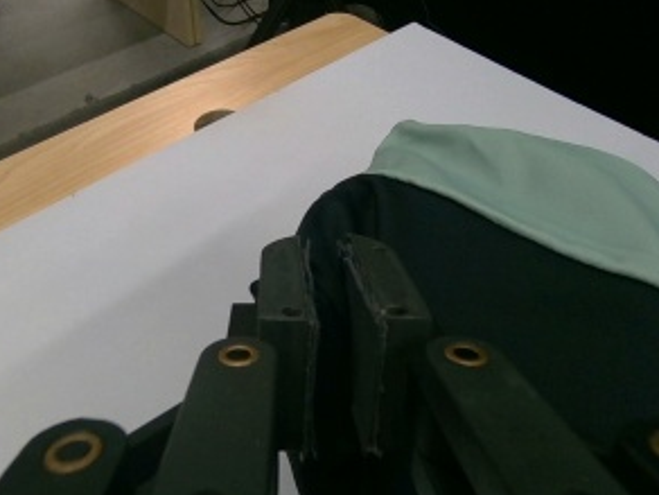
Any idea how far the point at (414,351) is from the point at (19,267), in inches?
12 inches or so.
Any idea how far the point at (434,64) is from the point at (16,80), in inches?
56 inches or so.
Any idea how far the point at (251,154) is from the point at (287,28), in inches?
48 inches or so.
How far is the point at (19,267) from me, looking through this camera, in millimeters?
I'd say 290 millimeters.
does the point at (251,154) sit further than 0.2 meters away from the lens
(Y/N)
Y
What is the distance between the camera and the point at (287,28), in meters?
It's about 1.44 meters away.
